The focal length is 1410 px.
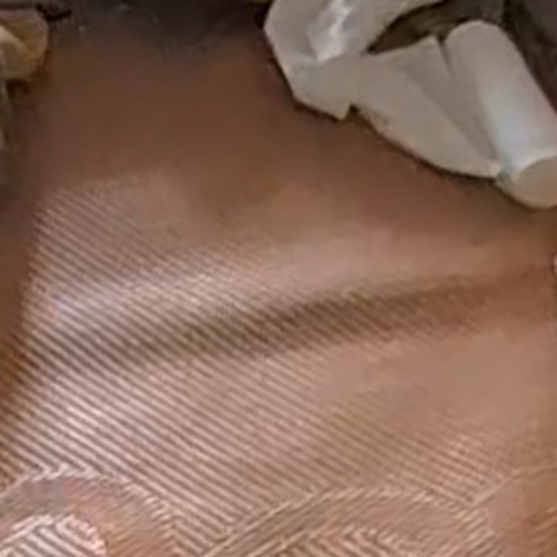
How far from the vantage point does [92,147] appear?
0.834 m

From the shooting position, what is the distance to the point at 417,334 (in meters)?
0.759

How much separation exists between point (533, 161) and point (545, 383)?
0.501 ft

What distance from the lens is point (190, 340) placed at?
74.7cm

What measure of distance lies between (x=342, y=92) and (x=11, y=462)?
33.4 centimetres

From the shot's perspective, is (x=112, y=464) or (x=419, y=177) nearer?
(x=112, y=464)

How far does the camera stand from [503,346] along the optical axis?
0.751m

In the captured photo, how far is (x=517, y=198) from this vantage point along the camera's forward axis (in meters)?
0.827

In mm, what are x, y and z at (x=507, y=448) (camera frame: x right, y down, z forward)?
(112, 84, 704)

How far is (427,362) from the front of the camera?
0.745 meters

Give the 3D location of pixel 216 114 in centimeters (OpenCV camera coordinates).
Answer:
(-3.8, -10.0, 86.5)

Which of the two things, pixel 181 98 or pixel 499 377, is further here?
pixel 181 98

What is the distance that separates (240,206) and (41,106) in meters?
0.134

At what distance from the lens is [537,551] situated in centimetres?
65.9

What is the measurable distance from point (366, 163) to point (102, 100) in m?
0.164

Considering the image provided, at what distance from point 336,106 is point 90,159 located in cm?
15.7

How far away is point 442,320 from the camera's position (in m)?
0.766

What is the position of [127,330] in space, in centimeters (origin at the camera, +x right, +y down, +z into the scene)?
(-8.0, 2.8, 74.6)

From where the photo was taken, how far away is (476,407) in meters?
0.724

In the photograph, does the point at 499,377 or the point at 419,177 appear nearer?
the point at 499,377

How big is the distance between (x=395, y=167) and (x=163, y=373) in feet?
0.690
